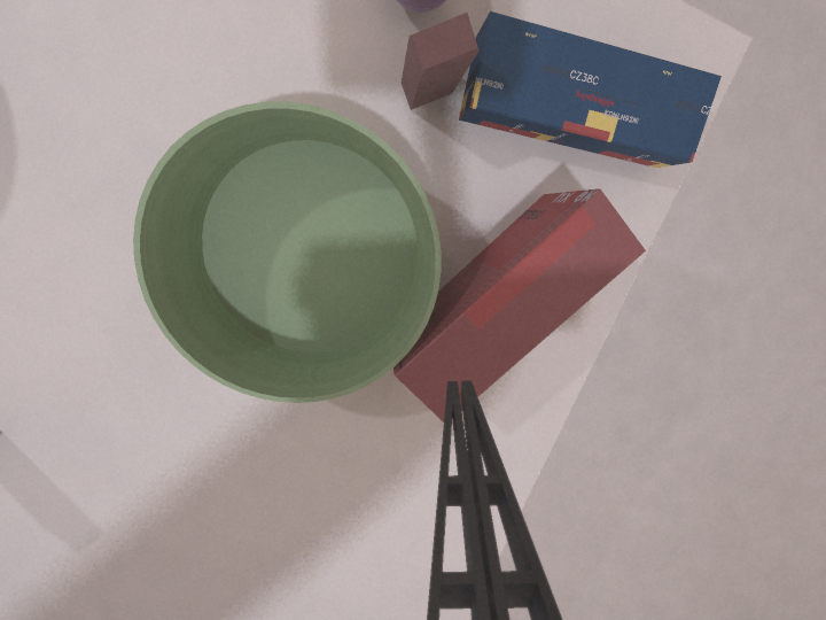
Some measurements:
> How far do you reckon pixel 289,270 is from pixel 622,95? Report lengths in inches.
7 in.
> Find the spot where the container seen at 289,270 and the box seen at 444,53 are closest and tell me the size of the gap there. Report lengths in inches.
1 in.
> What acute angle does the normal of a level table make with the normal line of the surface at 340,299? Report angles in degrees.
0 degrees.
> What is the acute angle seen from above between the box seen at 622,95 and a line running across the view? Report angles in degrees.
11 degrees.
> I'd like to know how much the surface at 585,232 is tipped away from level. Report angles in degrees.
0 degrees.
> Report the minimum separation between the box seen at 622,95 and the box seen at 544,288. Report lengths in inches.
1 in.
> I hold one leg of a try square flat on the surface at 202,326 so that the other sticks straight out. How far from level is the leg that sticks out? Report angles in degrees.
4 degrees.
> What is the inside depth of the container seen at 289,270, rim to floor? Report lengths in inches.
2 in.
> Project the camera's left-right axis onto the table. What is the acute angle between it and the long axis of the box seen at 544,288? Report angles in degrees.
43 degrees.
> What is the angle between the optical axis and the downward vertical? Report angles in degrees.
15 degrees.
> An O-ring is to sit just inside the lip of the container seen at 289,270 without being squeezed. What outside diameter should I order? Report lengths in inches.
4 in.
